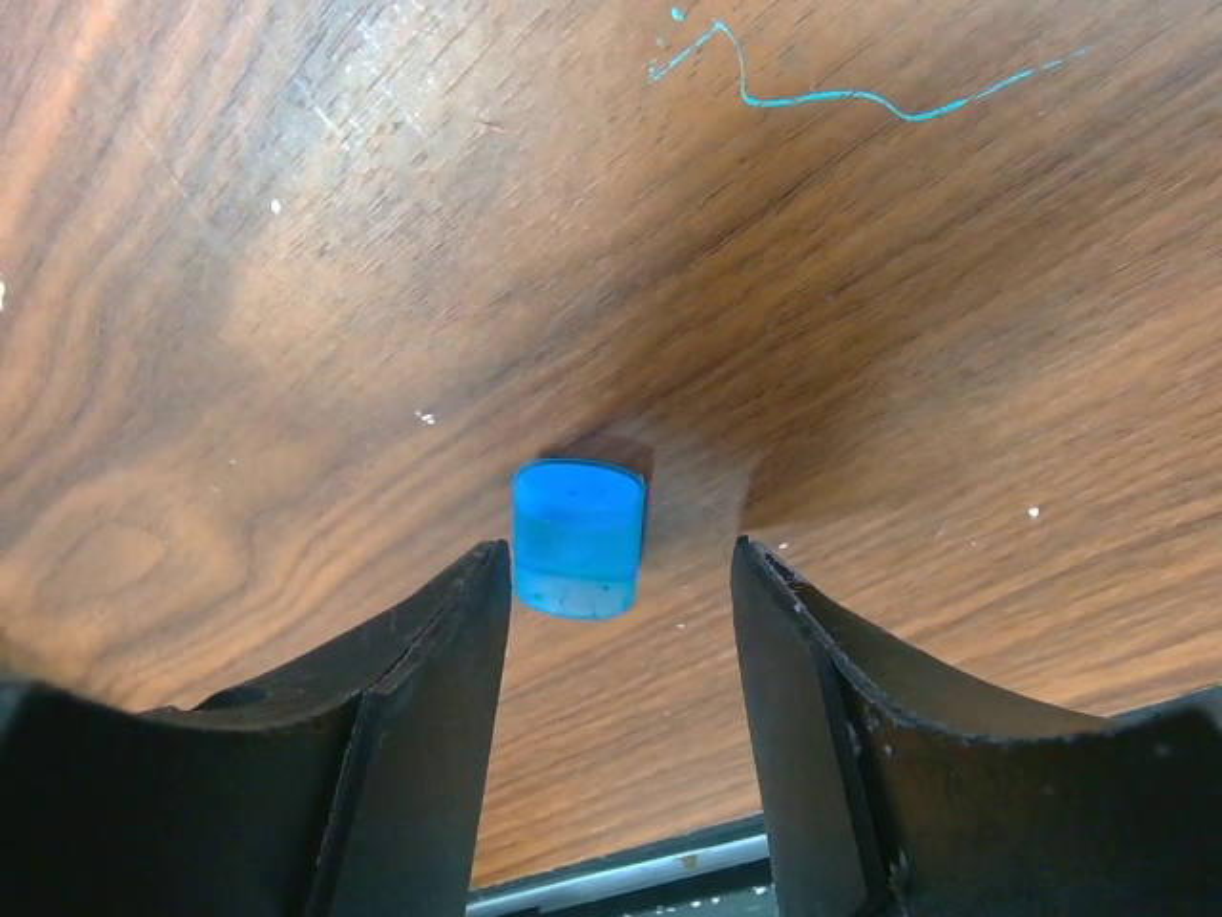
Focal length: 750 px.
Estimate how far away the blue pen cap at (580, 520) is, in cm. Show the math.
Actual size: about 3.3 cm
Edge pixels: (580, 461), (580, 618)
Size in pixels = 618 - 461 = 157 px
Distance from the camera = focal length * actual size / size in pixels = 750 * 3.3 / 157 = 15.8 cm
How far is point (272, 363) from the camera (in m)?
0.148
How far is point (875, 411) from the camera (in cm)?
13.7
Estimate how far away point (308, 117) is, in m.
0.118
